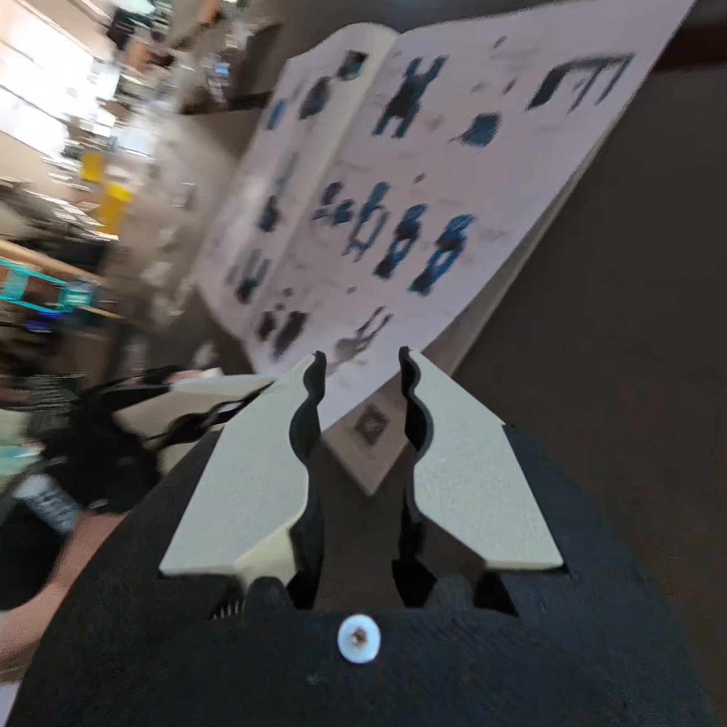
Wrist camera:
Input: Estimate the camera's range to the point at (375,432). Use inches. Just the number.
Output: 8.3
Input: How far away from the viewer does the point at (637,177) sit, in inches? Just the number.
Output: 6.2
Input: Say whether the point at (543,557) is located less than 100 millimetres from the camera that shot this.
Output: yes
